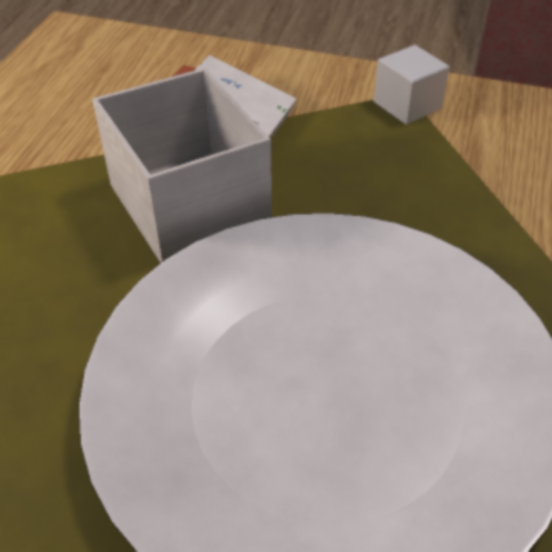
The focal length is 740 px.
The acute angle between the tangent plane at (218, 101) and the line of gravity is 1 degree.
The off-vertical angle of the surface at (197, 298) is 69 degrees.
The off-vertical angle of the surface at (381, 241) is 69 degrees.
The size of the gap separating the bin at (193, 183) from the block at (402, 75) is 15.2 centimeters.
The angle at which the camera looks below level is 47 degrees.
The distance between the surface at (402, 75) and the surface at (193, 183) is 22.1 centimeters.
